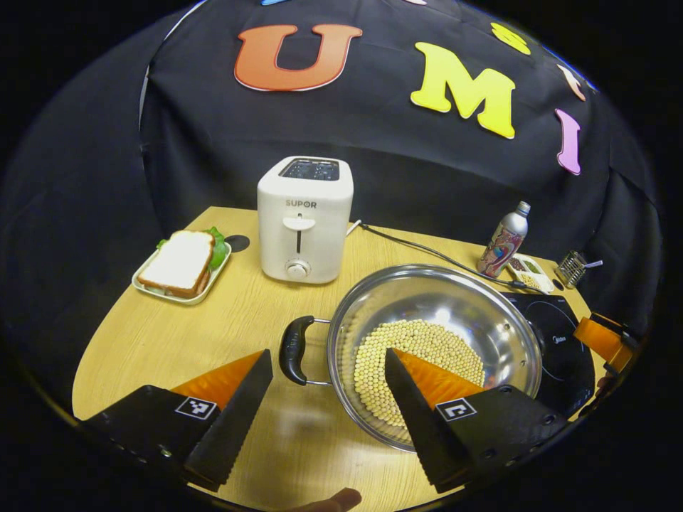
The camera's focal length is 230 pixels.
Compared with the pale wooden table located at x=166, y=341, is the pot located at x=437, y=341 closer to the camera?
no
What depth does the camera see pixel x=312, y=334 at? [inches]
around 10.1 inches
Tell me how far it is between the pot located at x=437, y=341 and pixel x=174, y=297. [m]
around 0.353 metres
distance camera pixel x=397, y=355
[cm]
around 13.2 centimetres
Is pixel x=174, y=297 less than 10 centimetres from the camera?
no
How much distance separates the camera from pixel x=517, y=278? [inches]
around 15.9 inches
